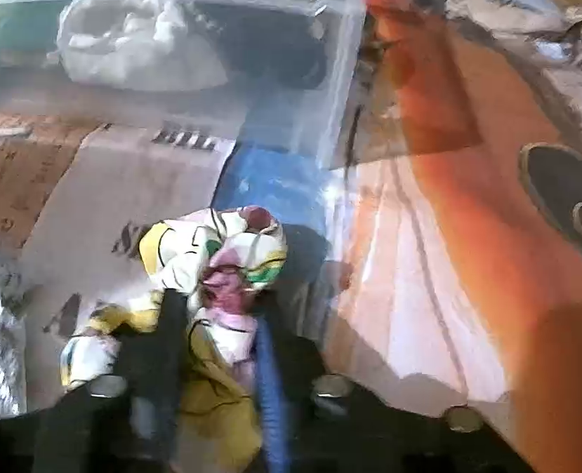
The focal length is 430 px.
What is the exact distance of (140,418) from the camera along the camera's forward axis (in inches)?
2.79

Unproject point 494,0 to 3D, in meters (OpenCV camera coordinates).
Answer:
(0.189, -0.197, 0.309)

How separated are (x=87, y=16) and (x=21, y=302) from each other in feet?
0.347

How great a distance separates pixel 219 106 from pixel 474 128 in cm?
13.4

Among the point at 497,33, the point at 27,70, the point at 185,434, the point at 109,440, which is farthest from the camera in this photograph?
the point at 497,33

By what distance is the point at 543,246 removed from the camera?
16.3 centimetres

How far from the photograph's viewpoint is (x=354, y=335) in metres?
0.133

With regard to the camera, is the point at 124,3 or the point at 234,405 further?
the point at 124,3

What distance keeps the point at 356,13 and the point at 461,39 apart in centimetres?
20.2

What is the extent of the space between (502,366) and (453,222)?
61 millimetres

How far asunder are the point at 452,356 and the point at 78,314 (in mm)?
120

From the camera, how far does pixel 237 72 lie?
0.152m

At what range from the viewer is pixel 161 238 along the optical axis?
0.120 metres

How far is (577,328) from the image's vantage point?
0.138m

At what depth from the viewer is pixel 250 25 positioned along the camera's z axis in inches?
5.22

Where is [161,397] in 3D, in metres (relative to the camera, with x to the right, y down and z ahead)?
(-0.023, 0.031, 0.076)

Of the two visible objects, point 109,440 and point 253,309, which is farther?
point 253,309

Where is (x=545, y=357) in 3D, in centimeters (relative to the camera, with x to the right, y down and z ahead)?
(9.1, 4.4, 13.0)

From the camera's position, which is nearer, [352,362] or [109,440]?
[109,440]

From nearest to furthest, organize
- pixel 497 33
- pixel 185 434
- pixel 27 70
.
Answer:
pixel 185 434 < pixel 27 70 < pixel 497 33

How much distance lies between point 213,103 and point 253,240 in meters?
0.076

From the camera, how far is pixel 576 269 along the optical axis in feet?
0.511

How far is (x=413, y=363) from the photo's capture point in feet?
0.418
